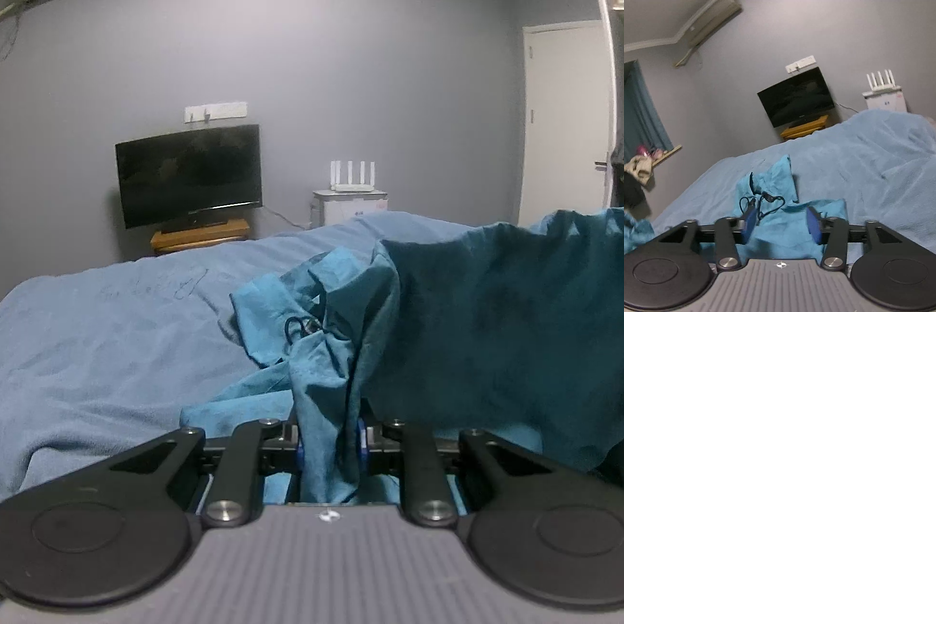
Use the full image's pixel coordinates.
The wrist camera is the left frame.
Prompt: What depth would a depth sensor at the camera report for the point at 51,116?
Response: About 4.8ft

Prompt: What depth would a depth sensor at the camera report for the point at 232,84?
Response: About 5.8ft

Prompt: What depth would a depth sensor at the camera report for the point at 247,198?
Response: About 6.4ft

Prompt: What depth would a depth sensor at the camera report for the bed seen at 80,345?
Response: About 2.1ft

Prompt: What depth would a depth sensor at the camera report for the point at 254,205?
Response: About 6.5ft

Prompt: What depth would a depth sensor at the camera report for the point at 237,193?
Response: About 6.3ft

